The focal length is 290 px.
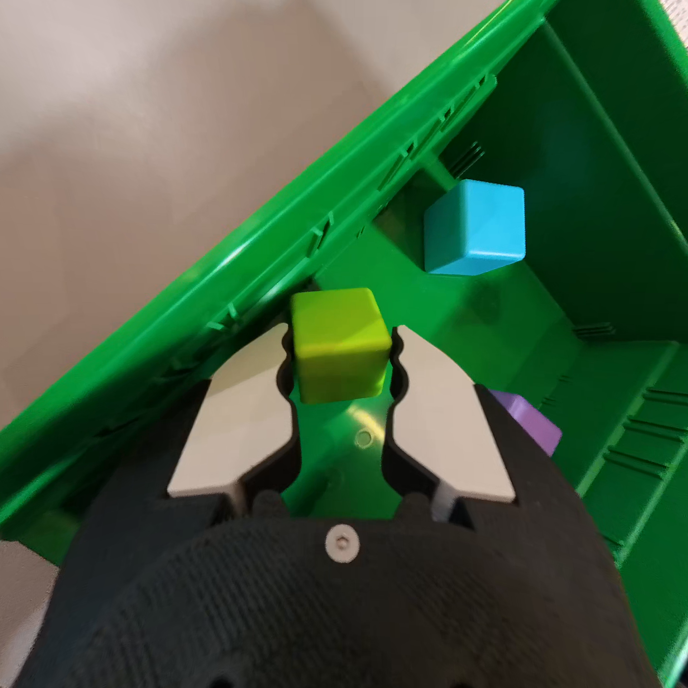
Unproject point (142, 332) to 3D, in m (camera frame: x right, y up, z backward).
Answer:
(-0.043, 0.002, -0.062)

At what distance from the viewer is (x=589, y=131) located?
14.0 centimetres

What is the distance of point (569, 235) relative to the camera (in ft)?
0.591

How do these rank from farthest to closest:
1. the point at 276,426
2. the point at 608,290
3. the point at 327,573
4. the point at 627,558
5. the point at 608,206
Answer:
the point at 608,290 → the point at 608,206 → the point at 627,558 → the point at 276,426 → the point at 327,573

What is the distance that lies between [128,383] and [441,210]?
6.77 inches

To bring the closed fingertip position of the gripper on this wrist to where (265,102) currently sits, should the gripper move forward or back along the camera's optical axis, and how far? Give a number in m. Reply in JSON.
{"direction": "forward", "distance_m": 0.024}

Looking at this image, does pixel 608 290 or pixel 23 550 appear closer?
pixel 23 550

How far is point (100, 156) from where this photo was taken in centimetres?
14.8

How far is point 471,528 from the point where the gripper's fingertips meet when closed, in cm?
10.2

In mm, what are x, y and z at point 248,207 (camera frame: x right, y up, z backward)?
(-55, 79, -167)

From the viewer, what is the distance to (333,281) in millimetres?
176

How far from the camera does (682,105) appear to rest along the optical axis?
118 mm

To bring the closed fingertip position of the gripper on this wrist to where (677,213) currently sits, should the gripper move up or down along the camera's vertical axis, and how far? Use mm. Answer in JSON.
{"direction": "up", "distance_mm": 57}

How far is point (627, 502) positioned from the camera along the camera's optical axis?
14.5 centimetres

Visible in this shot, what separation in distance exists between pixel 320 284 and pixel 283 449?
0.120m

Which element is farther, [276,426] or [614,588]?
[276,426]

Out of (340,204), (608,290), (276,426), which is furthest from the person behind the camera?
(608,290)

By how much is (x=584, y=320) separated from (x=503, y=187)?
12.8cm

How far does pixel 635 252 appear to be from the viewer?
0.164 m

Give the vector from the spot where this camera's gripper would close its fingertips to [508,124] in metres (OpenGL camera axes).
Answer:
(0.090, 0.113, -0.013)

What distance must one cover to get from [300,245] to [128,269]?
0.111 meters

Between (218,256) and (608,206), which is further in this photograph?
(608,206)

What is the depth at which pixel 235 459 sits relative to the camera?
0.069 metres

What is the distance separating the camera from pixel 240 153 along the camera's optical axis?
0.166 m

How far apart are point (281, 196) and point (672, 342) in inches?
10.00

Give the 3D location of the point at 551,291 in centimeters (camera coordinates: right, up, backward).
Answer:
(15.6, 3.9, -21.7)
